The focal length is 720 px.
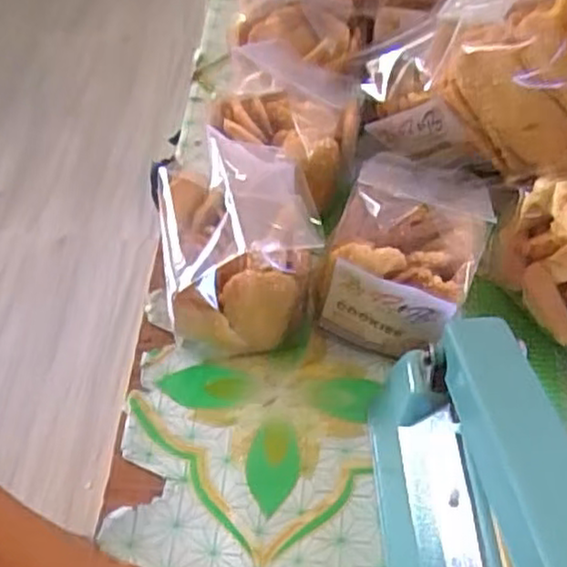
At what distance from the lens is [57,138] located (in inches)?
62.76

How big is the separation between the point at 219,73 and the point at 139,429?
33.0 centimetres

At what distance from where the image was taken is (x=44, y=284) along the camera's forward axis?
1277mm

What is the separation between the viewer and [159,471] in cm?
40.9

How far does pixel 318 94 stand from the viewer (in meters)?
0.453

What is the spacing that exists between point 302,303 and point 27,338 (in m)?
0.927

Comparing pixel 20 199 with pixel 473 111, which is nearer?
pixel 473 111

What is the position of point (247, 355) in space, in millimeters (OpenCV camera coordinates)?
(-23, 45, 452)

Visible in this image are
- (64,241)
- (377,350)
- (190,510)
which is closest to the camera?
(190,510)

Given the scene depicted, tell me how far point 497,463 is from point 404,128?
257 mm

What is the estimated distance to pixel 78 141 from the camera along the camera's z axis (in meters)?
1.580

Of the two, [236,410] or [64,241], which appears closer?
[236,410]

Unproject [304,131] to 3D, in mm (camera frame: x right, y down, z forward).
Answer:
(13, -97, 459)

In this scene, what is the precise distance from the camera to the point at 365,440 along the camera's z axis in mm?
421

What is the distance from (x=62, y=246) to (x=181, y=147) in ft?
2.709

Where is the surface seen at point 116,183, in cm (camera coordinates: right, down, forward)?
(-34.2, -20.4, 147.9)

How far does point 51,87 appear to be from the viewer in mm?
1658

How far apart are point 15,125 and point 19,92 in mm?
108

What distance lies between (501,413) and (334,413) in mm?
143

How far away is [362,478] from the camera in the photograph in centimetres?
40.9

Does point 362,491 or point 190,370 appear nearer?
point 362,491

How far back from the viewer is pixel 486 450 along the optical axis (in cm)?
30.0

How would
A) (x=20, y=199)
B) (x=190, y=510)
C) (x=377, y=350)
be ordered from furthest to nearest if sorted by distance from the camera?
1. (x=20, y=199)
2. (x=377, y=350)
3. (x=190, y=510)
